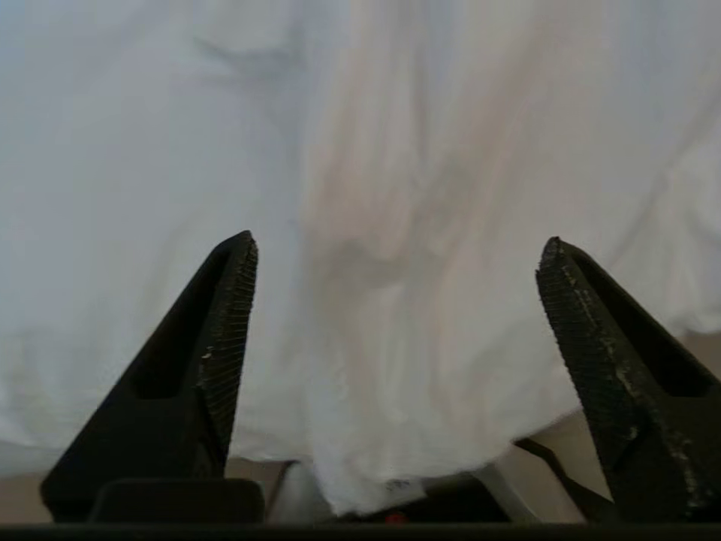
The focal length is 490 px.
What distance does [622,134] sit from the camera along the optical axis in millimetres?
265

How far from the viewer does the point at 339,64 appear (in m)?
0.290

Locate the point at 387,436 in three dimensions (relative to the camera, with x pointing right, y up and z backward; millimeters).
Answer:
(18, -111, -324)

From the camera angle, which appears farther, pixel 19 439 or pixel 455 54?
pixel 19 439

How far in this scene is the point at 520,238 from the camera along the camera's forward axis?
28.1 cm

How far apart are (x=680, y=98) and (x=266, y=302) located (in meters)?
0.262

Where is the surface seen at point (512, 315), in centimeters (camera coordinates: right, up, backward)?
(9.2, -2.7, -29.1)

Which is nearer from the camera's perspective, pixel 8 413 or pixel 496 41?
pixel 496 41

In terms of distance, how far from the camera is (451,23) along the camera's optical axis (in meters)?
0.277

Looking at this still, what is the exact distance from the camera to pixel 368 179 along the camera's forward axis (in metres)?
0.290

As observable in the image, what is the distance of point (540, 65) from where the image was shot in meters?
0.269

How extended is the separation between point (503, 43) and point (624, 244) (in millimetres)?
133

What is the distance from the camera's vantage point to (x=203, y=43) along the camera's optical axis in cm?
30.4

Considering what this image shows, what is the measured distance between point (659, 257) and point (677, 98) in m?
0.086

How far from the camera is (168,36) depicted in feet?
1.011

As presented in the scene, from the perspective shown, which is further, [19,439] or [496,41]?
[19,439]

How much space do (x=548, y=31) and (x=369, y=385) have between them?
0.235 metres

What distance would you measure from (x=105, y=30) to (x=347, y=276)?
22.7 cm

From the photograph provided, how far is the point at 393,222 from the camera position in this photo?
0.290m

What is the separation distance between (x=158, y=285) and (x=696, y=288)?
12.71 inches

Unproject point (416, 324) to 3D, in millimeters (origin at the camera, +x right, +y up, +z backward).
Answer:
(35, -33, -299)
